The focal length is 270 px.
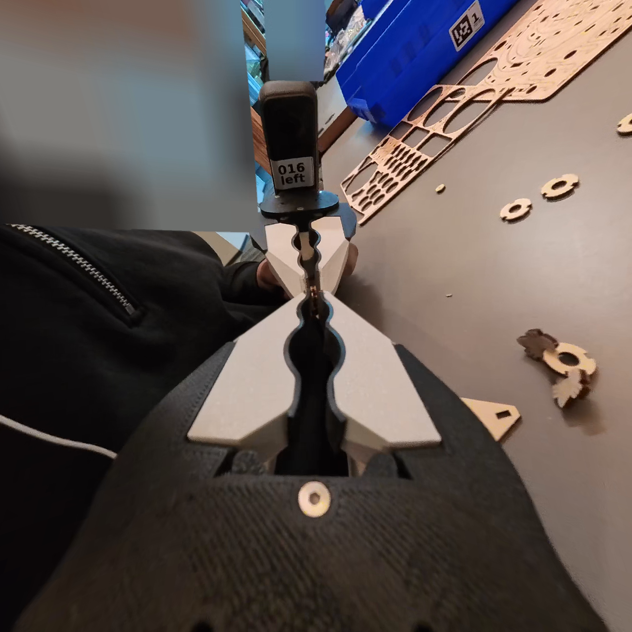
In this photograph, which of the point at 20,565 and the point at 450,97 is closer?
the point at 20,565

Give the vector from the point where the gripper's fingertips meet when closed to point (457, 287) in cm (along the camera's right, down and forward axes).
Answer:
(9.9, -0.6, 3.4)

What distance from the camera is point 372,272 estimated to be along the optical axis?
267mm

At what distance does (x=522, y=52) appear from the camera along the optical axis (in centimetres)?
27.5

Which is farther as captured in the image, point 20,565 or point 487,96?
point 487,96

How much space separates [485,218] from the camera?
0.20 meters

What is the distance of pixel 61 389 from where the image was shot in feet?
0.49

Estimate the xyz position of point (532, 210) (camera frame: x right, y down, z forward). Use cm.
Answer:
(14.3, -7.0, 17.6)

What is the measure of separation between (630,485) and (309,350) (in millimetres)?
190

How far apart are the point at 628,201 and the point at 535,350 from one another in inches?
3.79

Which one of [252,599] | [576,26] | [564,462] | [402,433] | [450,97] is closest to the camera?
[252,599]

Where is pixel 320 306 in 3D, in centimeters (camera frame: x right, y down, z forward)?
(0.2, -0.4, 12.5)

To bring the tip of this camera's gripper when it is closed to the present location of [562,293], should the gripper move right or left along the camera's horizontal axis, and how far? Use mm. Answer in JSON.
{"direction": "right", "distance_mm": 128}

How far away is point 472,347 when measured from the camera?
0.16 m

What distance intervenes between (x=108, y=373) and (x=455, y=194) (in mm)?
306

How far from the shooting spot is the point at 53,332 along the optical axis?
158 mm

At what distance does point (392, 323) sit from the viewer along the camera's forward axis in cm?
21.2

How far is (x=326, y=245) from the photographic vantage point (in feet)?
0.61

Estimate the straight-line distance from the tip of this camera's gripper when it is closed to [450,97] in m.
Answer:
0.37

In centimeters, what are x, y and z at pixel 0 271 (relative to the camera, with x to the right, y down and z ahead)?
(-18.2, -2.6, 15.3)

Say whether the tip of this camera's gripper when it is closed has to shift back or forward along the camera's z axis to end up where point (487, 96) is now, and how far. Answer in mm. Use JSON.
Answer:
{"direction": "forward", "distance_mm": 126}

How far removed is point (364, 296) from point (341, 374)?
18.2 cm

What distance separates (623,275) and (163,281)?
0.955ft

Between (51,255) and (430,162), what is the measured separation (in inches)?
13.49

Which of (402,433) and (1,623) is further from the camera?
(1,623)

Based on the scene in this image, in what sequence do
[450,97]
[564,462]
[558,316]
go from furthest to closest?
[450,97], [558,316], [564,462]

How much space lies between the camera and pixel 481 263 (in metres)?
0.18
